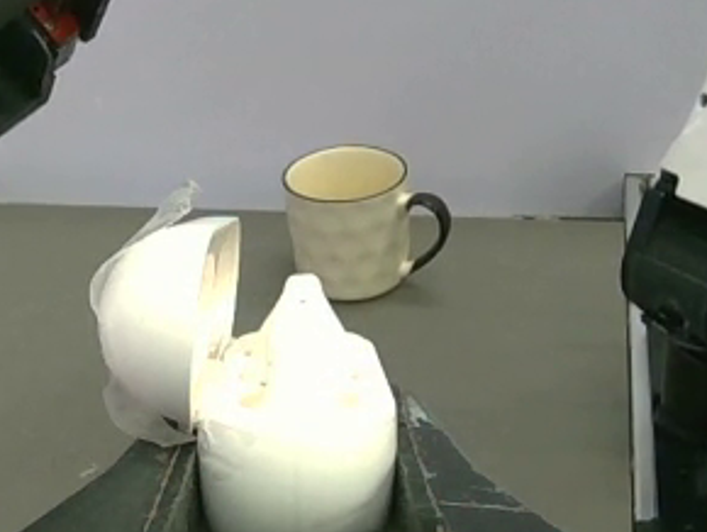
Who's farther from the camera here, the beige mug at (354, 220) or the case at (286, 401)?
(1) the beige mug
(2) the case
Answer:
(1)
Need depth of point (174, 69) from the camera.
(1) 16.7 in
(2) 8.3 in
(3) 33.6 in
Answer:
(3)
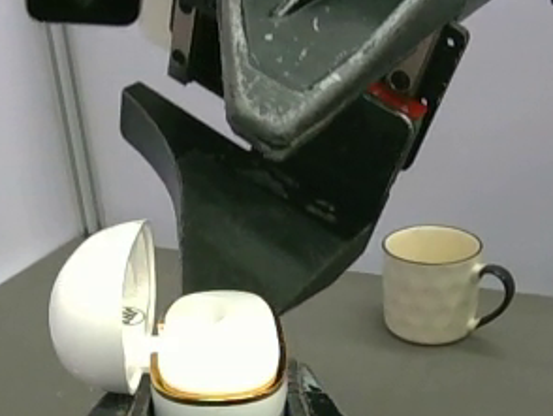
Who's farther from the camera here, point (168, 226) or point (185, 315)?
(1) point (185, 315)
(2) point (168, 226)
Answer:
(2)
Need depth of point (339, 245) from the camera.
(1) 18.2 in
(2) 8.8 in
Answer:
(2)
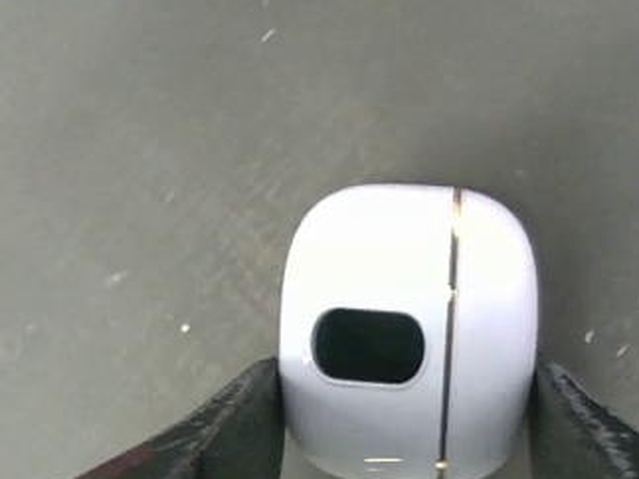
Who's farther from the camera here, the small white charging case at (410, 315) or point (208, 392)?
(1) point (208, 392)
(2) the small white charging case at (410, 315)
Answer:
(1)
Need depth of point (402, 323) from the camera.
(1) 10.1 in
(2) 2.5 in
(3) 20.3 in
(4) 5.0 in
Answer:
(4)
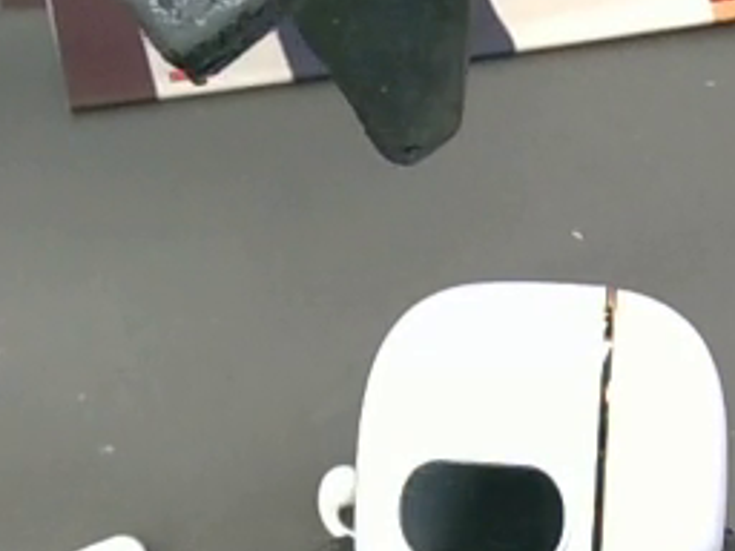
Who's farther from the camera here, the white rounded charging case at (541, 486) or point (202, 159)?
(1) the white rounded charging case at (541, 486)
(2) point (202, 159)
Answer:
(2)
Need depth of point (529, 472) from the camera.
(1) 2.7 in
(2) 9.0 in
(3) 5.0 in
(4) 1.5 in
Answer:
(3)
